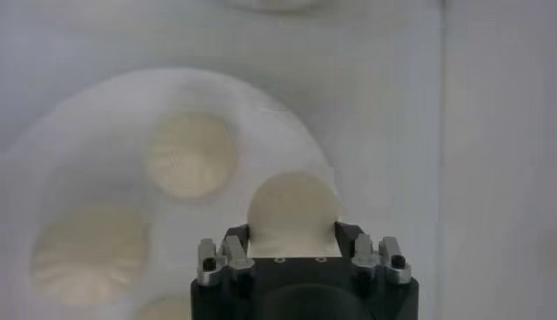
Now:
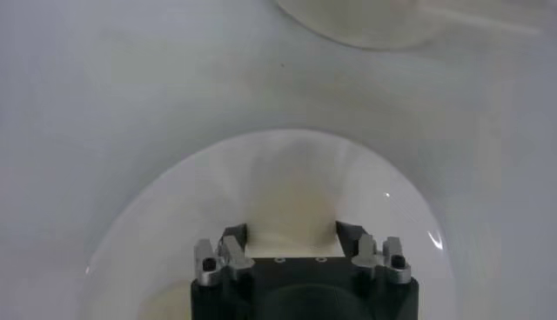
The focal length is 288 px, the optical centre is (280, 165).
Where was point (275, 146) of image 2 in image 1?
[171, 82]
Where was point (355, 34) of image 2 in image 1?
out of view
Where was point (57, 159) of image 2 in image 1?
out of view
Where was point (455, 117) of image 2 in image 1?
[337, 70]
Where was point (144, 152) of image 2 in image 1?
[50, 88]
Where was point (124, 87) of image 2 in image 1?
[27, 29]
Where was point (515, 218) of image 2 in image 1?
[393, 155]
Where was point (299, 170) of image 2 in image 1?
[196, 104]
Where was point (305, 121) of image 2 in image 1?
[203, 67]
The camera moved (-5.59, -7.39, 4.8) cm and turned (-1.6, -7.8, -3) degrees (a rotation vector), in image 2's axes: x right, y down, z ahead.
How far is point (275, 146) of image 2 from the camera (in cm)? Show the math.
Same point in image 1: (171, 82)
Lens distortion: small
Without the rotation = (171, 82) rotated by (1.6, 7.8, 3) degrees = (218, 72)
Shift in y = 72 − 146 = -74 px
Pixels from centre = 72 − 165 = -93 px
Depth = (focal length × move down − pixels from centre × move ahead) / shift = (288 × (-7.39) − (-93) × 4.8) / (-74) = (-2128.32 − (-446.4)) / (-74) = -1681.92 / (-74) = 22.7 cm
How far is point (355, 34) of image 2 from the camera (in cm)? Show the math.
Same point in image 1: out of view, so can't triangulate
Depth ≈ 26.2 cm
